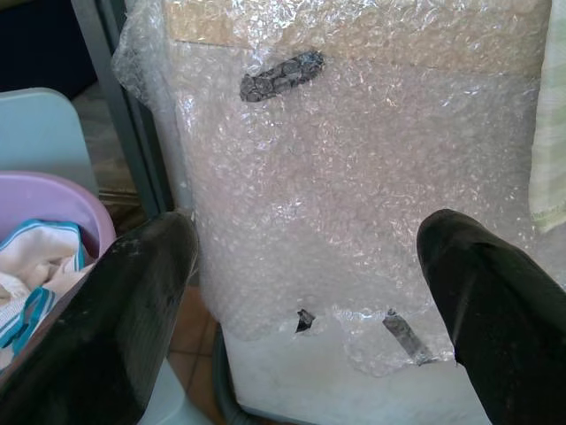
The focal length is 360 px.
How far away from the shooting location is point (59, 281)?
0.371m

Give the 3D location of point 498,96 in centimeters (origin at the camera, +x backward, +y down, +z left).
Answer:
(-20.2, -6.5, -12.0)

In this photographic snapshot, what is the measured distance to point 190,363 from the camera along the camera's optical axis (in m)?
0.853

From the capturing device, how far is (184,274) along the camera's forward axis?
96mm

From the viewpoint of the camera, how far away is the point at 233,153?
0.250 metres

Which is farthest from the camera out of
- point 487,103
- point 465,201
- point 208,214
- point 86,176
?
point 86,176

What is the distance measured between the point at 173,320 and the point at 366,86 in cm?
17.8

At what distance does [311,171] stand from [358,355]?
0.181 metres

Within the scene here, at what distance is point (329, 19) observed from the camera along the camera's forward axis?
0.651 feet

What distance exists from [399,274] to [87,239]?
341mm

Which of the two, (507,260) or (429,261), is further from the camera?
(429,261)

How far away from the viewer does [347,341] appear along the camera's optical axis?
331 mm

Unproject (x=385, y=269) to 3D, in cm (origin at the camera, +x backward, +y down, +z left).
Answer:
(-28.8, 4.6, -7.9)

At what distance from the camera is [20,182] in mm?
403

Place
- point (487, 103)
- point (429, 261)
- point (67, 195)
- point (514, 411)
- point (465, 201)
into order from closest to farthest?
point (514, 411)
point (429, 261)
point (487, 103)
point (465, 201)
point (67, 195)

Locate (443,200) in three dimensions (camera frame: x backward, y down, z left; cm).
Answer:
(-24.7, -0.8, -10.8)

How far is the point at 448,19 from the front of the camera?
0.186m

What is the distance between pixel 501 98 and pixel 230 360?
1.690 feet

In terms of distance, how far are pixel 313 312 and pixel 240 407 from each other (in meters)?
0.509

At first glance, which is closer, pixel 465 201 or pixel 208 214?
pixel 465 201

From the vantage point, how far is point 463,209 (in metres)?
0.248

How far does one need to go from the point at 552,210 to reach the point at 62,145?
0.534 m
